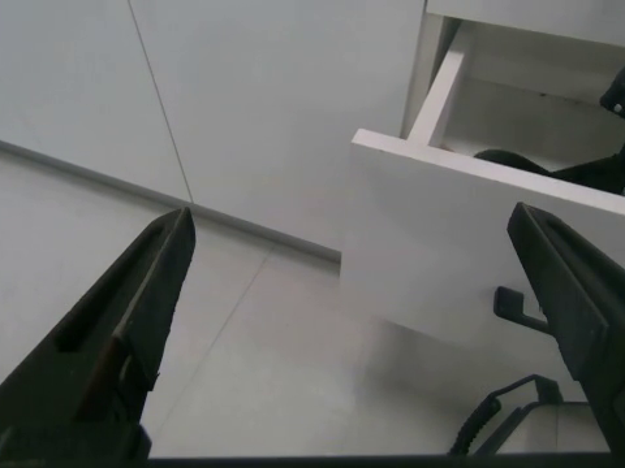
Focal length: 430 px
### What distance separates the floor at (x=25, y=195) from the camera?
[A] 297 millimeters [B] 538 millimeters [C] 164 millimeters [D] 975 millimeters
D

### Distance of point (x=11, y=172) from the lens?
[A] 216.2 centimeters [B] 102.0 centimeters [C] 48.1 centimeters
B

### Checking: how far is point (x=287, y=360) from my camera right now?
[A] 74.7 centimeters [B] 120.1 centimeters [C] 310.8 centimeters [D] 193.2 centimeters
A

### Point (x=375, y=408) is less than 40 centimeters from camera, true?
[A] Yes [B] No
B

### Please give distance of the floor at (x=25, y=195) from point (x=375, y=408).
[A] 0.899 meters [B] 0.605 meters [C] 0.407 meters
A

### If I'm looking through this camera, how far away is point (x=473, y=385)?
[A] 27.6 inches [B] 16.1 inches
A

